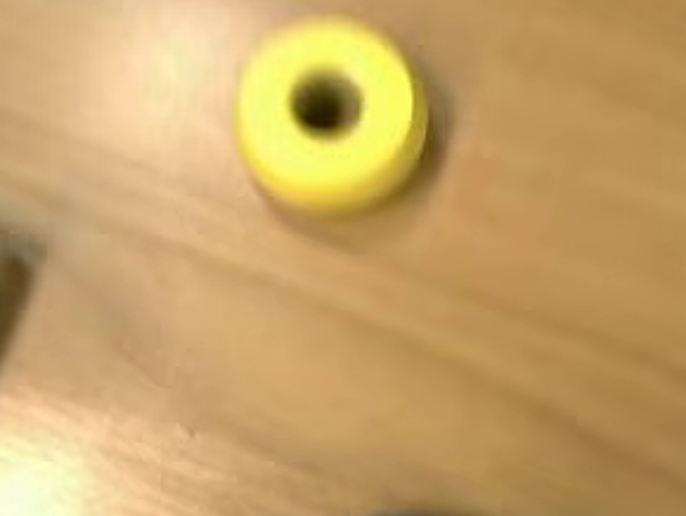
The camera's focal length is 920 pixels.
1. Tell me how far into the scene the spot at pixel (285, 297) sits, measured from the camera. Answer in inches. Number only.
9.3
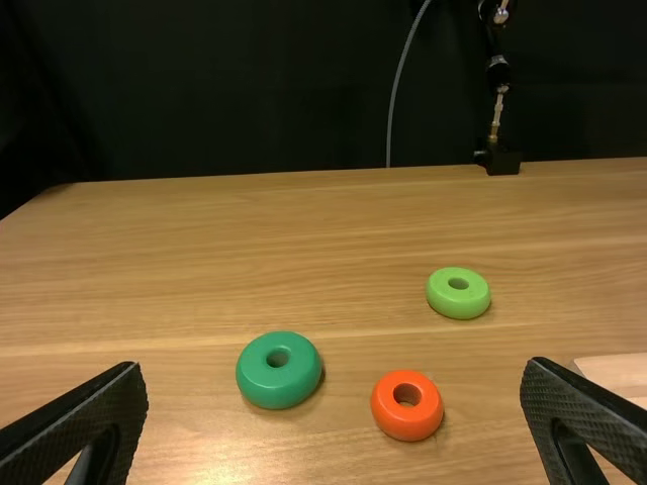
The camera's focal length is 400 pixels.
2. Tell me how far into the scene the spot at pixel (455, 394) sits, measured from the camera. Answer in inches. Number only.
10.2
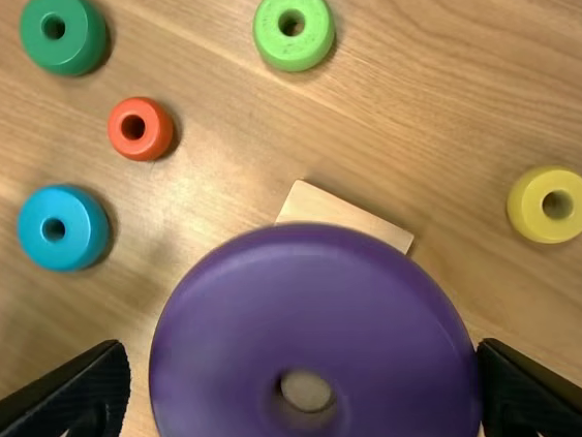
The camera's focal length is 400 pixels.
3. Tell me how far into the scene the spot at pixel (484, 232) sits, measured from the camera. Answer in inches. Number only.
10.5
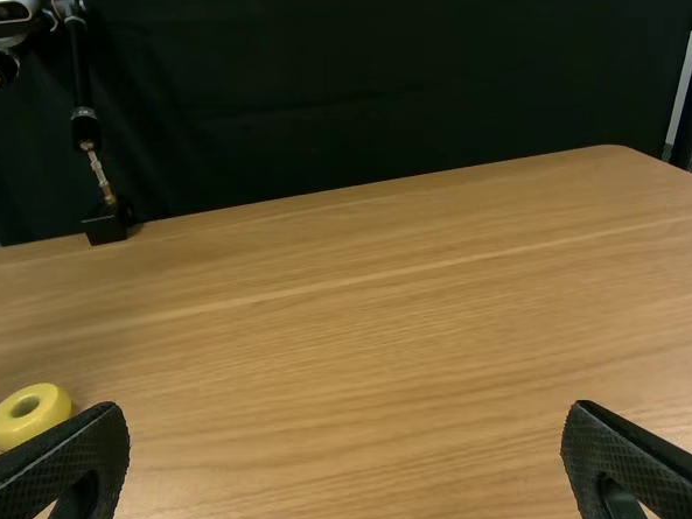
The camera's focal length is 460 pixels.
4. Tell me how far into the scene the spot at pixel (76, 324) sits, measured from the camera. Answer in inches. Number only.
16.5
